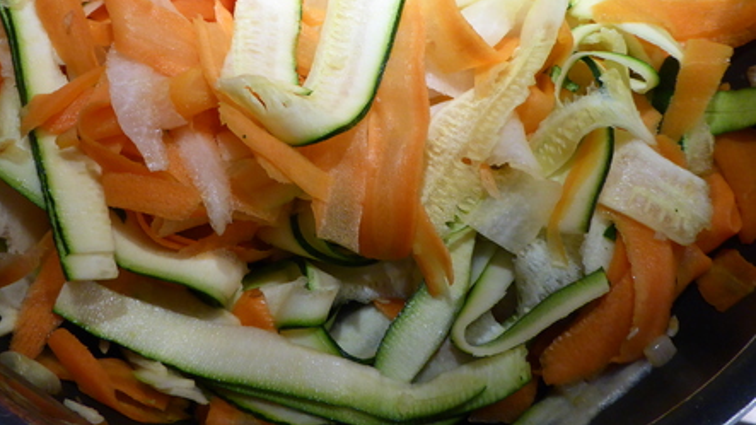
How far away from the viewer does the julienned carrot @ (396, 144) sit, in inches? 10.7 inches
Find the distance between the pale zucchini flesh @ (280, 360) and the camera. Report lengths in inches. 11.4 inches
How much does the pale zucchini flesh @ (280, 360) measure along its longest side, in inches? 5.9 inches
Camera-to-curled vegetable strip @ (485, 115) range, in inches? 11.1 inches
